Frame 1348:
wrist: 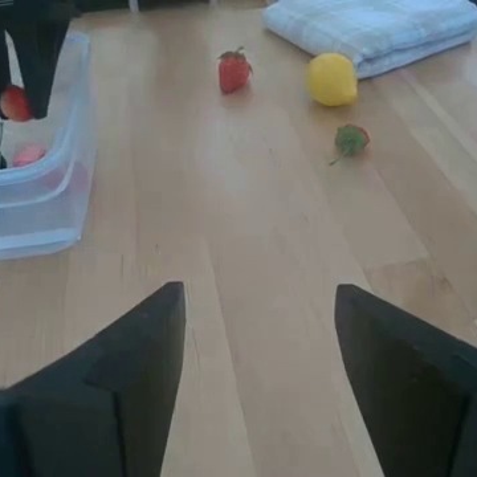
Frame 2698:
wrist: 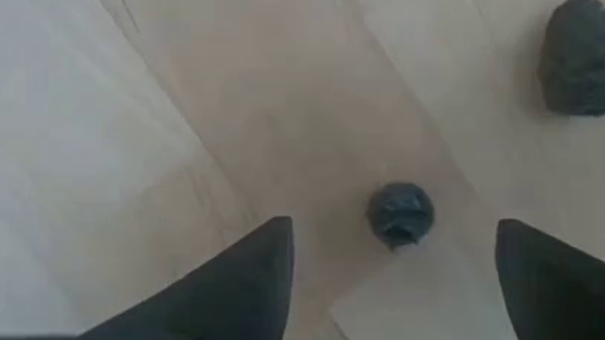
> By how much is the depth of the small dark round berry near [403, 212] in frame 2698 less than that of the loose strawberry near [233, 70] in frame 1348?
294 mm
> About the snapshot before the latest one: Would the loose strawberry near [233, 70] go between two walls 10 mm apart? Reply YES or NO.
NO
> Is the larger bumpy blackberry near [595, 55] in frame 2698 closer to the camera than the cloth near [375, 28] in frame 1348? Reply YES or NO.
YES
